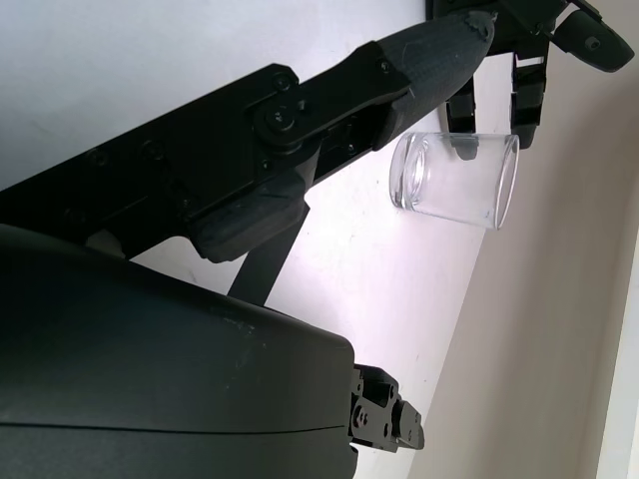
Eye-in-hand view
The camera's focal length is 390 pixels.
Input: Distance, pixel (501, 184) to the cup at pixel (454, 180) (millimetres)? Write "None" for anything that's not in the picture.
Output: 32
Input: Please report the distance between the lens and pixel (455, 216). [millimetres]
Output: 292
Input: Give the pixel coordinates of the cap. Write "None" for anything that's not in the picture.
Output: None
